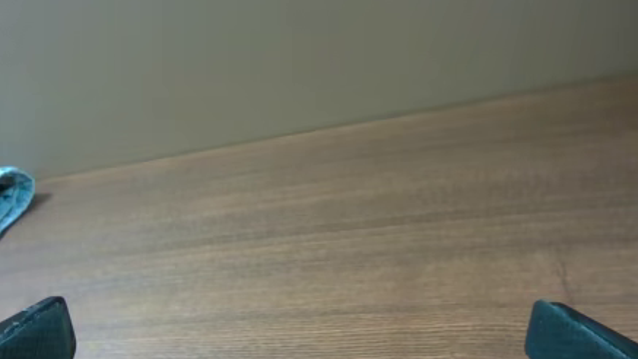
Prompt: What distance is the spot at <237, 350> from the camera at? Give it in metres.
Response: 0.347 m

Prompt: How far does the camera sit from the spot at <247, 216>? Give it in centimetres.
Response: 50.0 cm

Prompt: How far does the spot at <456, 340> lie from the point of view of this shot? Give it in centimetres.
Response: 30.8 cm

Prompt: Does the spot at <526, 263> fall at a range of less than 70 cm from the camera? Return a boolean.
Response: true

